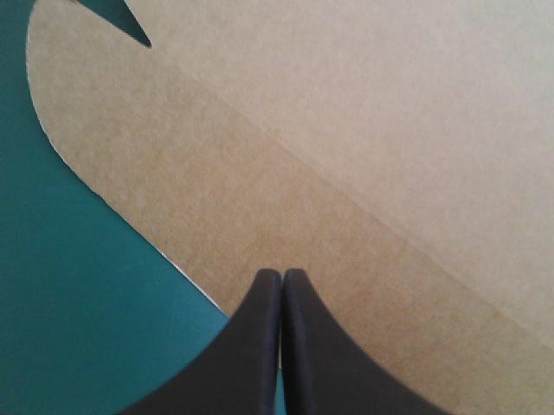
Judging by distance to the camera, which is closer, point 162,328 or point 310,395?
point 310,395

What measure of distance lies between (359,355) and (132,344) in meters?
0.204

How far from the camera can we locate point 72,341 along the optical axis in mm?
251

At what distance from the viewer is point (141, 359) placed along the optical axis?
0.802 feet

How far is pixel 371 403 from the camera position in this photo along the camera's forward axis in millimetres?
62

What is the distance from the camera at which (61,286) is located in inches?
10.15

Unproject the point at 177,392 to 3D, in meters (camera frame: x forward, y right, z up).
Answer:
(0.063, -0.015, -0.030)

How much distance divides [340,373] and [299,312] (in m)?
0.023

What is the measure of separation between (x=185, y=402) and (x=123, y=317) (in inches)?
8.30

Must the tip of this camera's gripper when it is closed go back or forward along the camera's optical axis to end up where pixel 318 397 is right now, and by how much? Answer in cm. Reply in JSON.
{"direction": "back", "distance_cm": 5.9}

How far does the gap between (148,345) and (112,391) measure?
0.100 feet

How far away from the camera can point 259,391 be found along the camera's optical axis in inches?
2.54

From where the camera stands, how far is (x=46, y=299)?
25.6 cm

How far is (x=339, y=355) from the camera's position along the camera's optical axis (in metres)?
0.077

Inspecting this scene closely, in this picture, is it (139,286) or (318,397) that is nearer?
(318,397)

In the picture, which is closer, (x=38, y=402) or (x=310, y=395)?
(x=310, y=395)

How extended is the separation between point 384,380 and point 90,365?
227mm

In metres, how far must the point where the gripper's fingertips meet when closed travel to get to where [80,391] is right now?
0.184

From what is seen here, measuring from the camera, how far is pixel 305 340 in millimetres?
82

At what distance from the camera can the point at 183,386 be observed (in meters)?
0.066

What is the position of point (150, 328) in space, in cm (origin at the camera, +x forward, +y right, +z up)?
(24.8, -7.3, -8.2)

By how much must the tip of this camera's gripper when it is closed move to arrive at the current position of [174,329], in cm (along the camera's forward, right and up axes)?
(12.4, -6.0, -5.0)

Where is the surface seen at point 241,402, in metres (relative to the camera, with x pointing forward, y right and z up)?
(0.061, -0.005, -0.031)
